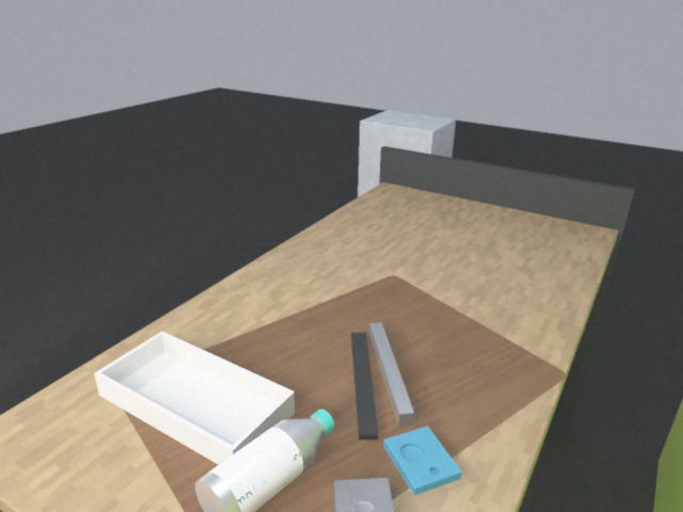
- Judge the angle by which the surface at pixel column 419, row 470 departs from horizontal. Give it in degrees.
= 0
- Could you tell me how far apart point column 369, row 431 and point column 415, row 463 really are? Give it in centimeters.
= 7.8
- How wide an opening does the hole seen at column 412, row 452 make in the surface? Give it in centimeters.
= 3.1
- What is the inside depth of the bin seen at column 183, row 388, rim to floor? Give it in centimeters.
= 3.5
